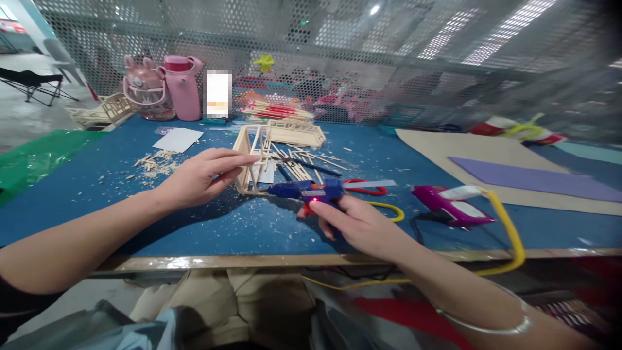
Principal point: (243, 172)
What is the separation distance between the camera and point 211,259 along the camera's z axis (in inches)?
7.61

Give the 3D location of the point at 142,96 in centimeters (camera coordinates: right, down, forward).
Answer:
(-27.8, -27.8, 42.4)

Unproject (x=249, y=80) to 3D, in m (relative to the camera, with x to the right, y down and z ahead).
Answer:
(0.023, -0.466, 0.590)

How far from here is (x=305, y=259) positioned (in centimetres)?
20.7

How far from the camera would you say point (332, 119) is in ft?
1.961

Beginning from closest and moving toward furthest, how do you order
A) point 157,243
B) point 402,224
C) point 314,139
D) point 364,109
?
point 157,243 < point 402,224 < point 314,139 < point 364,109

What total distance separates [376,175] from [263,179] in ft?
0.931

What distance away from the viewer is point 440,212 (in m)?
0.272

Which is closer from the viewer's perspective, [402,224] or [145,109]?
[402,224]

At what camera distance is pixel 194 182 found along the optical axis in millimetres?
170

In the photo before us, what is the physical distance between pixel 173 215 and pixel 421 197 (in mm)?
466

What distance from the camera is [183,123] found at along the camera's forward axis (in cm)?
49.6

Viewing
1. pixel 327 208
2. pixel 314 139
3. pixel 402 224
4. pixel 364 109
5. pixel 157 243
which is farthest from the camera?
pixel 364 109

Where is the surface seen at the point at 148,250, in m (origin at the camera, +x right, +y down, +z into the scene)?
(-0.122, 0.133, 0.198)

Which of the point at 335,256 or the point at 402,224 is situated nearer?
the point at 335,256

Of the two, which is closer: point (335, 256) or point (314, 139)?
point (335, 256)

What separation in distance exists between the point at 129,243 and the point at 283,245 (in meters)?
0.206

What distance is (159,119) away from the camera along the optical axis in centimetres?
51.2

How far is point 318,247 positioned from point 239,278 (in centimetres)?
20.3

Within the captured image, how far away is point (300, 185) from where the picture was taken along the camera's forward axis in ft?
0.676

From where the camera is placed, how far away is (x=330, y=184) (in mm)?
182

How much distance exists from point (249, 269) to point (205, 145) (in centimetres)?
38.0

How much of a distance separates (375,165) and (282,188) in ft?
1.126
